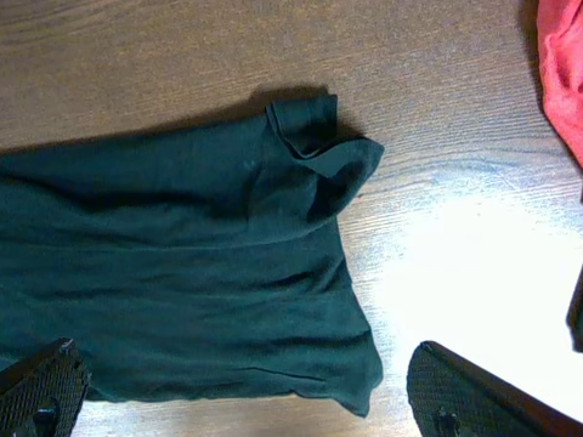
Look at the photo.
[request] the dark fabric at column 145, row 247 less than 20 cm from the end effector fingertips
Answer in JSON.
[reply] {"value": false}
